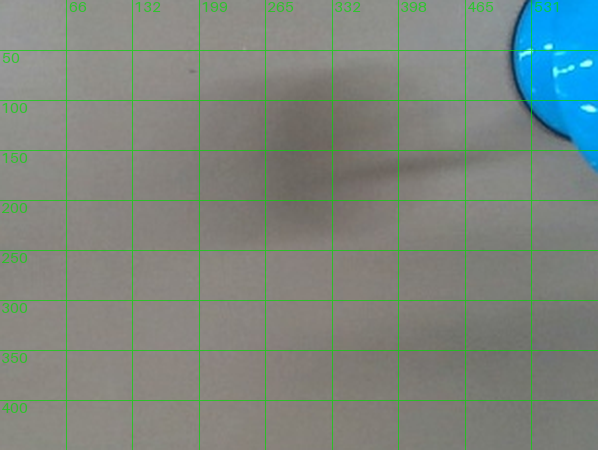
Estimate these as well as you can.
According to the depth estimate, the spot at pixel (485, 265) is 62.3 cm from the camera.
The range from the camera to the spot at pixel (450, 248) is 61.7 cm.
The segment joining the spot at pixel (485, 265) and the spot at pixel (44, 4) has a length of 39.4 cm.
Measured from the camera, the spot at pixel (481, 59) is 59.7 cm away.
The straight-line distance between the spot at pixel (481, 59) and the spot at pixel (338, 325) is 23.0 cm.
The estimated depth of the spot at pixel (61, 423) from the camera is 58.9 cm.
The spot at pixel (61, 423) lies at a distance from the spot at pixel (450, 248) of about 33.8 cm.
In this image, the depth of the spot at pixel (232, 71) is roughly 56.9 cm.
